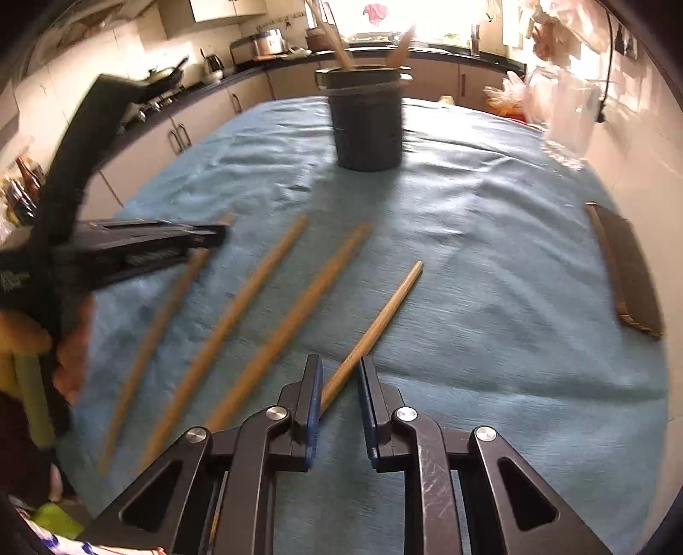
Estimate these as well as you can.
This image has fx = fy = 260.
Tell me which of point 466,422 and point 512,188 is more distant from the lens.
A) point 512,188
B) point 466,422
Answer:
A
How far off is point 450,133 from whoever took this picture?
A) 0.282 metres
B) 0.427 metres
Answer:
A
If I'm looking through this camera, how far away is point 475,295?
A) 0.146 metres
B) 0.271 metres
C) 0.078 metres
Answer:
A
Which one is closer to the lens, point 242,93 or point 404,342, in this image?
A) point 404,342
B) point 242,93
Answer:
A
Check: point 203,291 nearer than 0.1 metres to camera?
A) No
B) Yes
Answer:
A
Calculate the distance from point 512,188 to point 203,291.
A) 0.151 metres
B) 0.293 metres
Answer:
B
